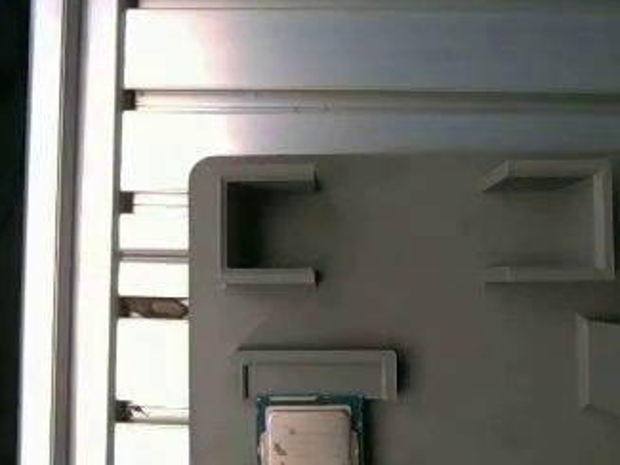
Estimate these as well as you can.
What's the difference between how far the point at (10, 364) is and how far the point at (456, 441) is from the camera? (Unit: inches) Just the number. 32.8
Could you estimate how far the cpu at (308, 450) is from the camera? (Unit: inches) Just the number. 10.3
Any idea how far the cpu at (308, 450) is from the point at (35, 351)? (Unit: inches) Just the number. 4.4
Compare the point at (2, 42) with the point at (54, 147): which one is closer to the camera? point at (54, 147)
How far apart are the point at (54, 147) and the point at (170, 252) in real space, point to point? (Unit: inches) Just the number. 2.4
